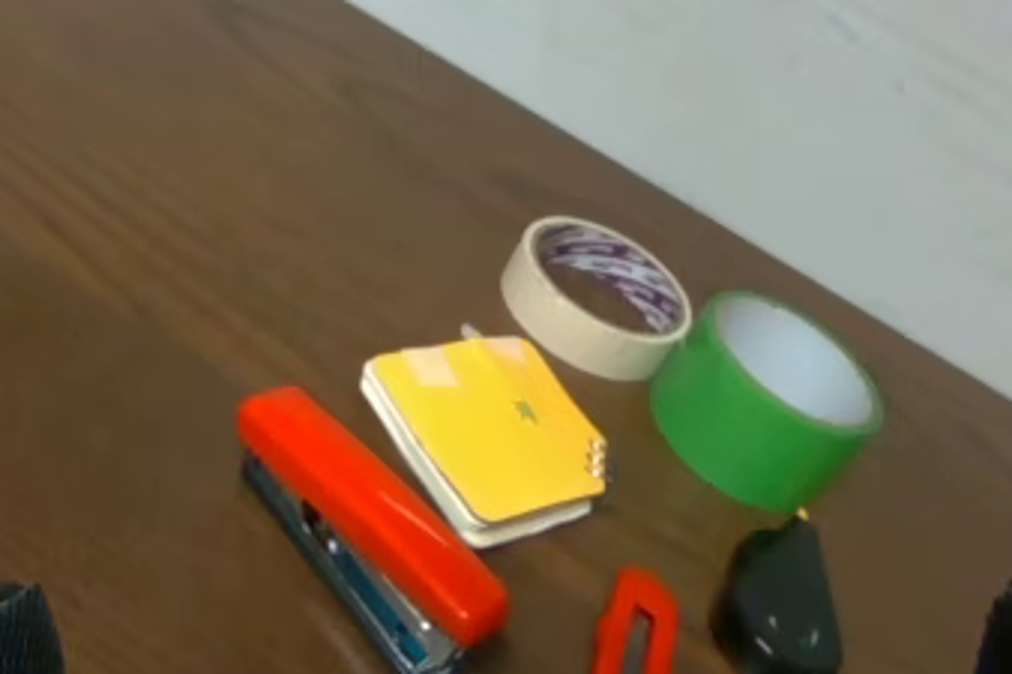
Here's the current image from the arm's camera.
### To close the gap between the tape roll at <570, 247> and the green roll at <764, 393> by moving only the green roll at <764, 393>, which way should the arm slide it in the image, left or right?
left

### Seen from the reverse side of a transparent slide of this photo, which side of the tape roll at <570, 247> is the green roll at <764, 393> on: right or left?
left

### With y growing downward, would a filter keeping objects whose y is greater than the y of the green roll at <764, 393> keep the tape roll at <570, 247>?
no

